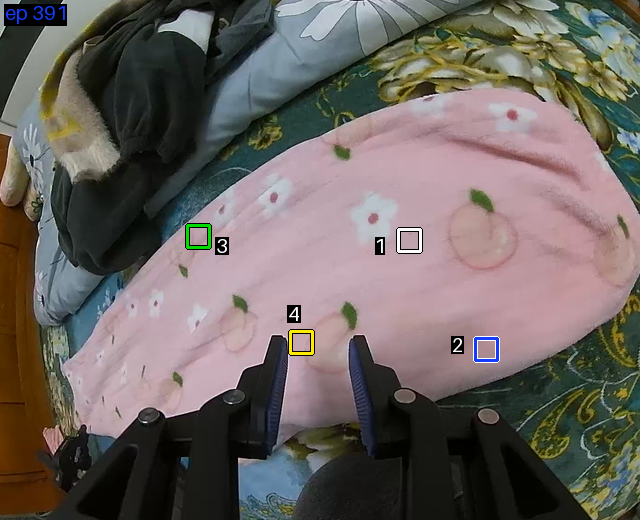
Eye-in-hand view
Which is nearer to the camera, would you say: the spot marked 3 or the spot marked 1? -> spot marked 1
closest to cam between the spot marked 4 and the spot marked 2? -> spot marked 2
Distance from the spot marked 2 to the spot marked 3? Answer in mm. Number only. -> 264
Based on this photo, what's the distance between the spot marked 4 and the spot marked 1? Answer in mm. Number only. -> 97
